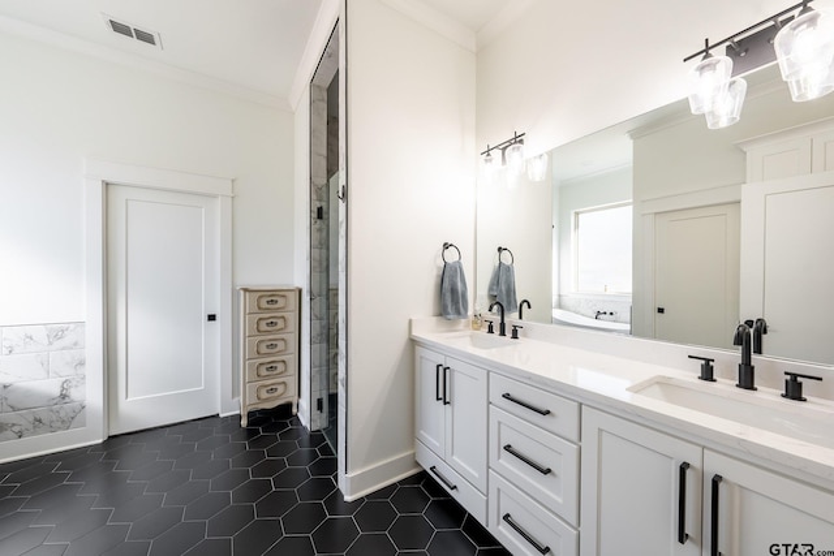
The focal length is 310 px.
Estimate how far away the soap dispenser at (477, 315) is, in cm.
223.6
